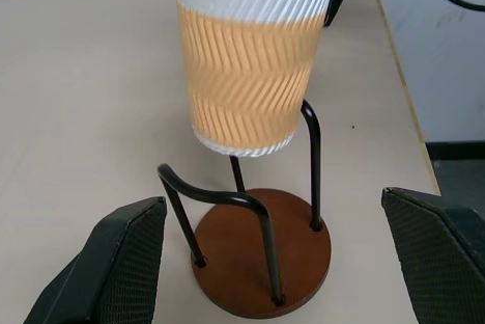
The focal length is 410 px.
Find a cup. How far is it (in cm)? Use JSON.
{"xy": [252, 8], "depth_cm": 17.0}
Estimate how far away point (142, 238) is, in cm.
8.5
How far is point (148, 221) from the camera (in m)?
0.090
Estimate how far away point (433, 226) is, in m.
0.078
